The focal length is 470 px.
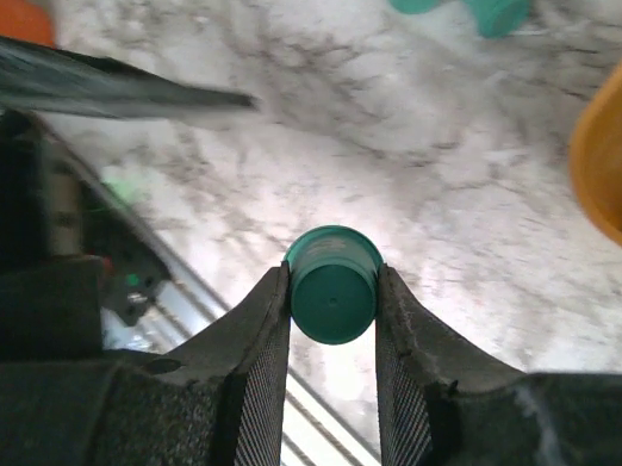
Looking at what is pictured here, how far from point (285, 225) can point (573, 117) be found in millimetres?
219

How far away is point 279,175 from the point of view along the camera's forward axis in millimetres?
378

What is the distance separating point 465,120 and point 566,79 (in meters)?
0.068

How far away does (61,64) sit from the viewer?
13.2 centimetres

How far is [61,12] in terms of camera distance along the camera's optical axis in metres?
0.489

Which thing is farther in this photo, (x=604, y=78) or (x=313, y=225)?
(x=313, y=225)

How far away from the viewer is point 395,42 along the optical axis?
1.103 ft

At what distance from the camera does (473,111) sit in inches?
12.32

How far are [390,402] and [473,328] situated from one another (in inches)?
9.55

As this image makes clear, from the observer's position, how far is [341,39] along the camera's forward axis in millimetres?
354

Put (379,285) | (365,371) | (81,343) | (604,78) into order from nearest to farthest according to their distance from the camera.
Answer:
(379,285)
(81,343)
(604,78)
(365,371)

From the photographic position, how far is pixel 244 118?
391 mm

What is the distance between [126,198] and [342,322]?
0.369 meters

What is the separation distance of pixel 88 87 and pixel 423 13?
0.266 m

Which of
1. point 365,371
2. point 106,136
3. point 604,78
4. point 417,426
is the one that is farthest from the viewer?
point 106,136

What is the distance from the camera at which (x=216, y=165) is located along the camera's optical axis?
0.404 m

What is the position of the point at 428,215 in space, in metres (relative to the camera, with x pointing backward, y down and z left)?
(-0.327, -0.013, -0.083)

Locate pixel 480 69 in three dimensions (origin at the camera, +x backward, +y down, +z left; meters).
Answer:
(-0.310, -0.112, -0.116)

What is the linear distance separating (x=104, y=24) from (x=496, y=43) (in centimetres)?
37.0

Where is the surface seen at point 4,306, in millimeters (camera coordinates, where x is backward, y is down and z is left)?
(-164, 25, 103)

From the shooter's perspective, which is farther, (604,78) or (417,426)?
(604,78)

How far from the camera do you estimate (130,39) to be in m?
0.447

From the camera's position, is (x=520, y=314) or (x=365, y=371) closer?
(x=520, y=314)
